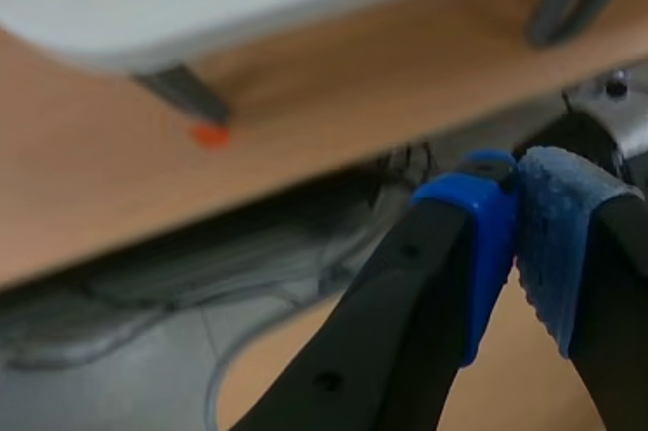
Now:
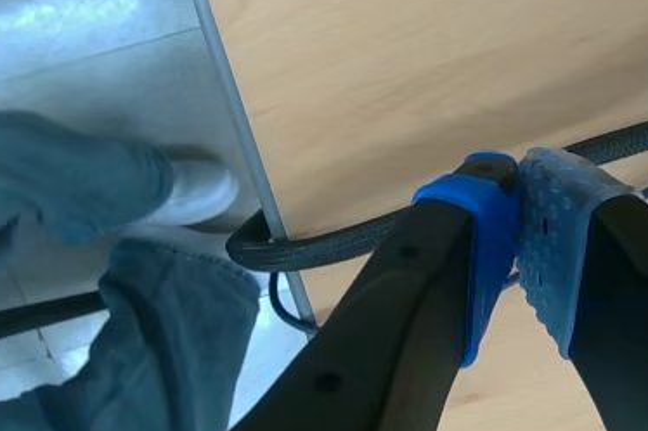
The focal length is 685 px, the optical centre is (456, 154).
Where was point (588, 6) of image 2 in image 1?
[508, 388]
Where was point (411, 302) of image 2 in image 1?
on the gripper
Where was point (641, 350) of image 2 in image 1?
on the gripper
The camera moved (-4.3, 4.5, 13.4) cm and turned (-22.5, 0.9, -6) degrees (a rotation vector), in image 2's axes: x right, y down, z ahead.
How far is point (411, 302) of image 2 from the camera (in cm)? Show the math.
In image 1: it moves with the camera, so can't triangulate
Estimated depth ≈ 8.2 cm
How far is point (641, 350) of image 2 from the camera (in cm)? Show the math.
In image 1: it moves with the camera, so can't triangulate
Estimated depth ≈ 9.0 cm
